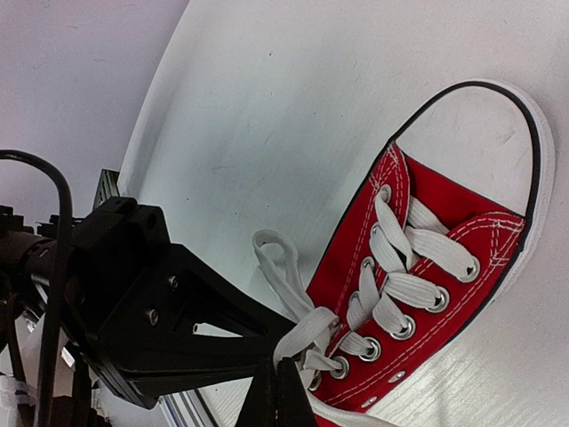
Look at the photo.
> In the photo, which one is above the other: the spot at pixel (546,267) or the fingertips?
the spot at pixel (546,267)
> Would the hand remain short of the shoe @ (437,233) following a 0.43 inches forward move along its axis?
yes
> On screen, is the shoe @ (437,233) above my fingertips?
yes
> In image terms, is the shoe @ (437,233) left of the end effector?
no
